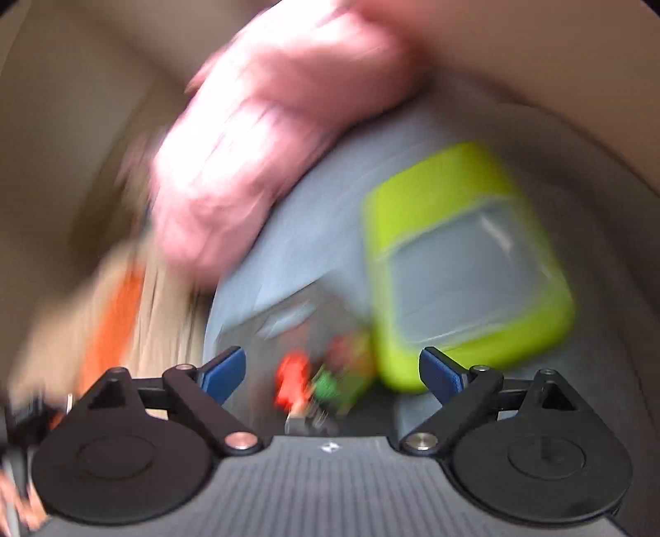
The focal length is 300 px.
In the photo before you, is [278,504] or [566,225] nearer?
[278,504]

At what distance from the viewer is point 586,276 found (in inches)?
11.15

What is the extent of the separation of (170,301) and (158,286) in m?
0.075

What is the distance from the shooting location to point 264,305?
2.364ft

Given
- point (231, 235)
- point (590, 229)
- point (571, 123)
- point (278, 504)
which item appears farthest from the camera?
point (231, 235)

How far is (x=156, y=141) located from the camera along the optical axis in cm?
171.0

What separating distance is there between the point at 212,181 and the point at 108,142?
181.6cm

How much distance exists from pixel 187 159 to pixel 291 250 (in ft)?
1.391

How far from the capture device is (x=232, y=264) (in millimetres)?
832

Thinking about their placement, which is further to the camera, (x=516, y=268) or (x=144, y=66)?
(x=144, y=66)

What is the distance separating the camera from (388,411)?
1.293 ft

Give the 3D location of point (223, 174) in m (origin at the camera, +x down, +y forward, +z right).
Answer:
(-0.262, 0.699, -0.266)

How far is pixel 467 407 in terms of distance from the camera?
6.8cm

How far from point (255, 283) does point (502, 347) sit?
0.626m

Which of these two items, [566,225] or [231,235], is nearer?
[566,225]

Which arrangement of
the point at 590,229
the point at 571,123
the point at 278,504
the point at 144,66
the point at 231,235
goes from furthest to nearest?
the point at 144,66 > the point at 231,235 > the point at 590,229 > the point at 571,123 > the point at 278,504

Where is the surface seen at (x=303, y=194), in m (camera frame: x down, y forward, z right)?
(-0.246, 0.866, -0.081)

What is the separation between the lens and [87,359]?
31.54 inches

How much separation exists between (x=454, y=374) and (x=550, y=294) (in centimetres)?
30.8

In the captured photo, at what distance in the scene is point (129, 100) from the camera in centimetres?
149.7

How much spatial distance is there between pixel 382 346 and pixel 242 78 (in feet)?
2.923

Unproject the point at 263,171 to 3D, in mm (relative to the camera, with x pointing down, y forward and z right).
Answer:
(-269, 722, -168)

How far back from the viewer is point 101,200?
191.0cm
